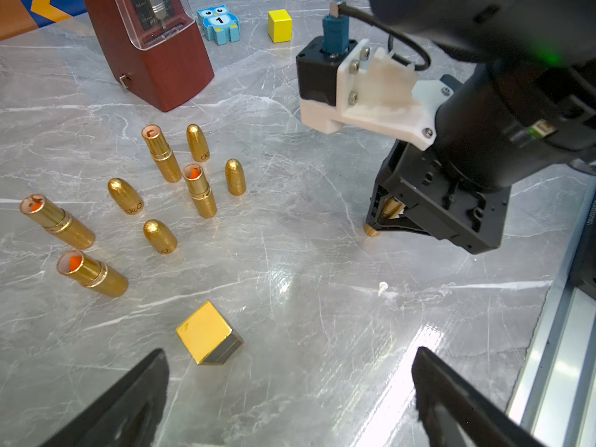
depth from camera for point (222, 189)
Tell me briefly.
Point (222, 189) sits 0.266 m from the camera.
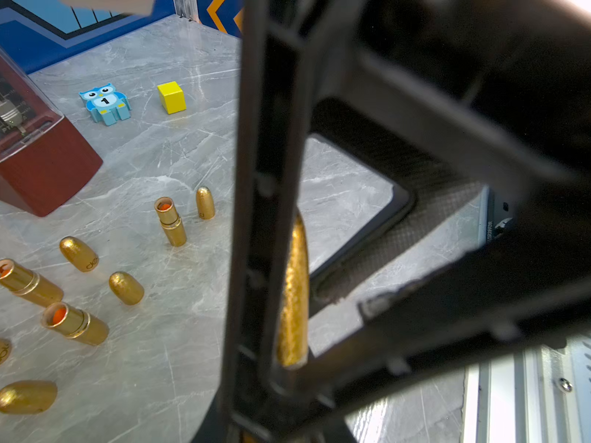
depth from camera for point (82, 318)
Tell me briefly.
Point (82, 318) sits 0.171 m from the camera.
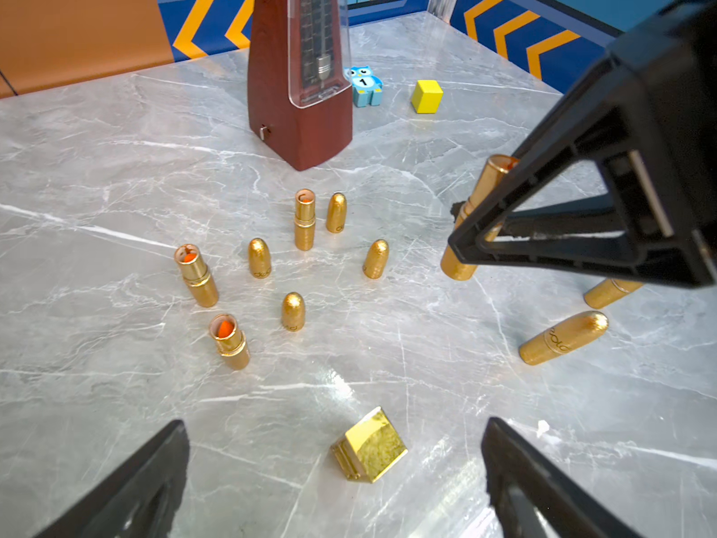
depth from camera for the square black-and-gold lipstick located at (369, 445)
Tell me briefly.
The square black-and-gold lipstick located at (369, 445) sits 0.145 m from the camera.
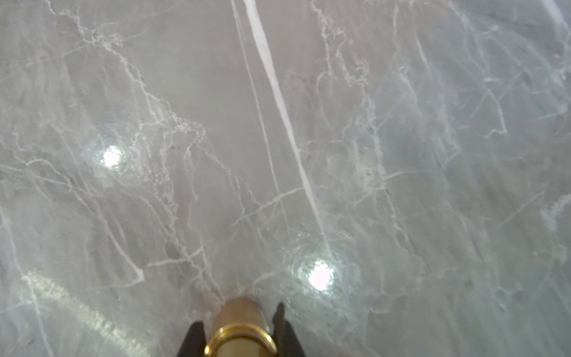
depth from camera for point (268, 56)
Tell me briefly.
Point (268, 56) sits 0.133 m from the camera.
